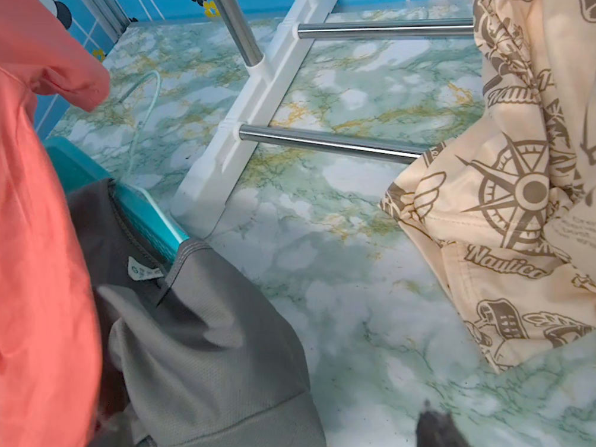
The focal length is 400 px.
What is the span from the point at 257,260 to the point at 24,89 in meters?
0.244

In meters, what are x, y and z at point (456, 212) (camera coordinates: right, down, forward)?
(0.121, -0.008, 0.322)

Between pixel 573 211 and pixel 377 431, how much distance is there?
187mm

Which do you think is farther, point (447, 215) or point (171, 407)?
point (447, 215)

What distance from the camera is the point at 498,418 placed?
27.9 centimetres

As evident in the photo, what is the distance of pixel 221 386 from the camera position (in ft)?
0.659

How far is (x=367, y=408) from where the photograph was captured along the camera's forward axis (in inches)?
11.88

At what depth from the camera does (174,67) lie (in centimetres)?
60.0

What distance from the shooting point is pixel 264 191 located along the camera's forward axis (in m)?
0.430

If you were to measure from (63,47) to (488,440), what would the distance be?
34.1 centimetres

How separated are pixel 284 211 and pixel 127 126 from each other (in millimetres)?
308

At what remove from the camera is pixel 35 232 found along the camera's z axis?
20.8cm

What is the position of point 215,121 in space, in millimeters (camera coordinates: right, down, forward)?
(-109, -126, 510)

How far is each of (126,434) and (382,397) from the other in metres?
0.248

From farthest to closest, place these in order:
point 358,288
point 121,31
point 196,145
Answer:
point 121,31 → point 196,145 → point 358,288

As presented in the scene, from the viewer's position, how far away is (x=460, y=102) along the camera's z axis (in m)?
0.415

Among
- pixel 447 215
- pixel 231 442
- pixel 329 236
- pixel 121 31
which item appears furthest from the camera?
pixel 121 31

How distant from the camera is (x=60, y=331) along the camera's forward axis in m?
0.212

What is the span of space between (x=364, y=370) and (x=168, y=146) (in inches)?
14.07

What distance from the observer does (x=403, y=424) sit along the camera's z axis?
0.956 ft

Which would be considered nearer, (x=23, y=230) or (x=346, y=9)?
(x=23, y=230)

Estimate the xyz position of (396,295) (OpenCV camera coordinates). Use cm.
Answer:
(7.9, 5.5, 33.7)
